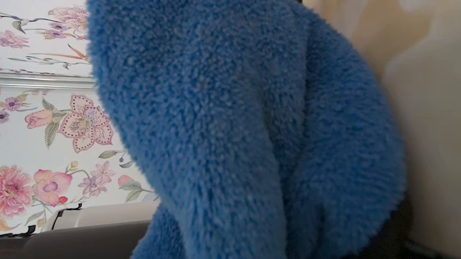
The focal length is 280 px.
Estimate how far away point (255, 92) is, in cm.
7.3
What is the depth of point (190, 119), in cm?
6.9
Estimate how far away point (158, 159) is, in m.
0.071
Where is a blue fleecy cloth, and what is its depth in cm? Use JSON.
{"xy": [220, 119], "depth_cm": 6.9}
